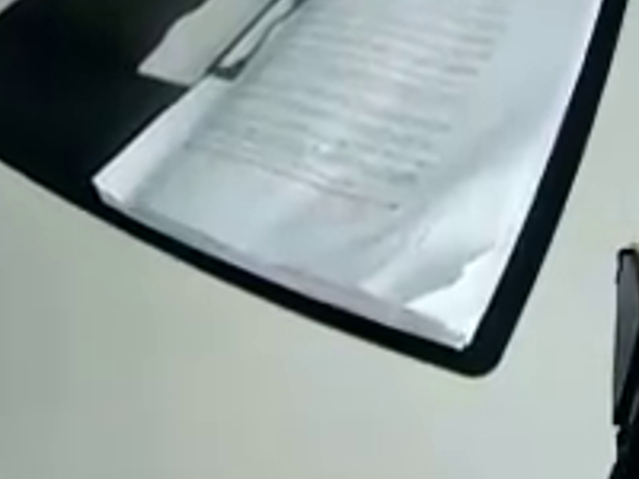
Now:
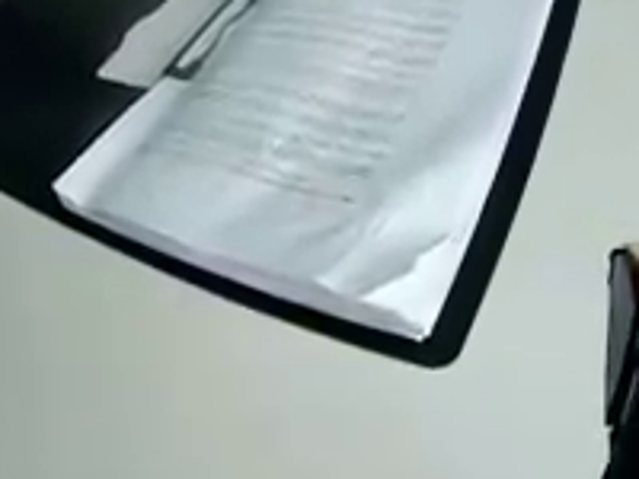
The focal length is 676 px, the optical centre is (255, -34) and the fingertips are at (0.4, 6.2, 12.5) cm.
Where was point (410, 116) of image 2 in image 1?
[456, 125]
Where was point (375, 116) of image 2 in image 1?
[421, 124]
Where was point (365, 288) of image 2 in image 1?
[410, 296]
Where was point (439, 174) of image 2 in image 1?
[484, 183]
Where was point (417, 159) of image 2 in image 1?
[462, 168]
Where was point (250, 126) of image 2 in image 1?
[294, 128]
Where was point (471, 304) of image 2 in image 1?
[511, 314]
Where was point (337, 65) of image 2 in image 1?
[383, 71]
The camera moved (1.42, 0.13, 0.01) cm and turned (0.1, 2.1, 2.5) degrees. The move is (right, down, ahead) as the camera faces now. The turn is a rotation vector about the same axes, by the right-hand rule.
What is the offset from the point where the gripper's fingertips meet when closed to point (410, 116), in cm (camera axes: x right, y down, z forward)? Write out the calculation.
Match in image 1: (456, 125)
Lens distortion: too large to triangulate
Estimated depth ≈ 32.7 cm
Right of the camera ≈ 7.8 cm
Down from the camera ≈ 7.5 cm
From the fingertips = (right, down, depth) - fingertips = (7.8, 7.5, 32.7) - (0.4, 6.2, 12.5) = (7.4, 1.3, 20.2) cm
Between the fingers? no
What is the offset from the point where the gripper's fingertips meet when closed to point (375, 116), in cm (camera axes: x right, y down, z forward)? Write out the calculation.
Match in image 1: (421, 124)
Lens distortion: too large to triangulate
Estimated depth ≈ 33.5 cm
Right of the camera ≈ 6.1 cm
Down from the camera ≈ 7.6 cm
From the fingertips = (right, down, depth) - fingertips = (6.1, 7.6, 33.5) - (0.4, 6.2, 12.5) = (5.7, 1.4, 21.0) cm
Between the fingers? no
